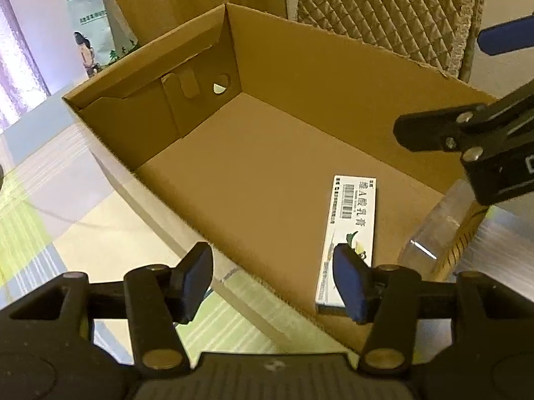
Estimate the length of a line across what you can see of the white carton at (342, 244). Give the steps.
True span ≈ 4.0 cm
Edge pixels: (323, 241), (373, 249)
Span in the image = √((373 − 323)² + (249 − 241)²) = 51 px
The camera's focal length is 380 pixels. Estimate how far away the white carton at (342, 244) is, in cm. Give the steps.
Depth = focal length × true span ÷ span in the image = 380 × 4.0 ÷ 51 = 29.8 cm
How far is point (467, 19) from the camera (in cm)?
58.3
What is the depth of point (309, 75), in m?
0.383
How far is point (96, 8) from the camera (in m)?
0.388
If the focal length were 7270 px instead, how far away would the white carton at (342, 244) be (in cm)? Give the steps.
Depth = focal length × true span ÷ span in the image = 7270 × 4.0 ÷ 51 = 570.2 cm
